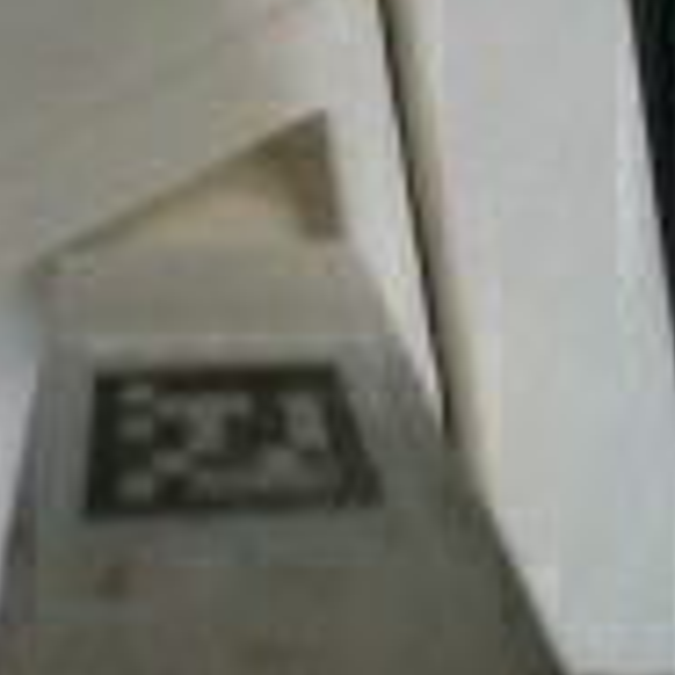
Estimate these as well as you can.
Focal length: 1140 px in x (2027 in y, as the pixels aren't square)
Q: How far into the scene is the spot at pixel column 533, row 526, counting from the camera, in cm? Return JSON.
A: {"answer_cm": 12.7}
Q: Please report the distance between the lens and the spot at pixel column 272, row 214. Measure in cm. Return JSON.
A: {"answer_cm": 12.6}
Q: Is the spot at pixel column 569, row 388 nearer than 7.8 cm to the camera or not? Return JSON.
A: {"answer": false}
